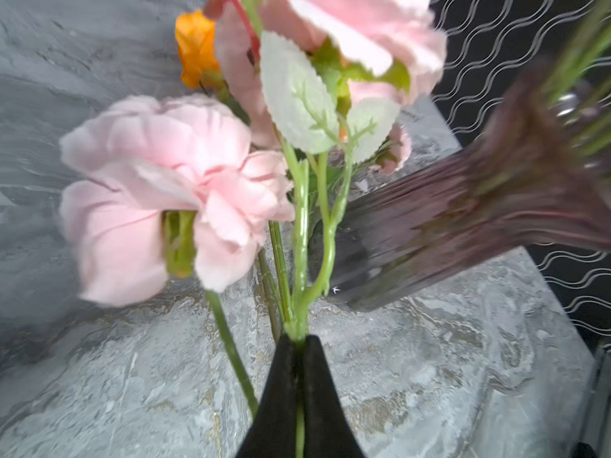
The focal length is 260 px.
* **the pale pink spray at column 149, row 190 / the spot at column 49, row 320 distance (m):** 0.181
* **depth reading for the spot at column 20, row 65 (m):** 0.215
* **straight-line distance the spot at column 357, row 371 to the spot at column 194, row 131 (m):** 0.258
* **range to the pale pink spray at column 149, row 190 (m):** 0.070
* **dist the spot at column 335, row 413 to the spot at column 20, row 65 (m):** 0.346
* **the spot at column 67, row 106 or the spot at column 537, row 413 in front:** spot at column 67, row 106
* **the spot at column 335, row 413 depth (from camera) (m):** 0.067
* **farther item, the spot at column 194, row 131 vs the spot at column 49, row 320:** spot at column 49, row 320
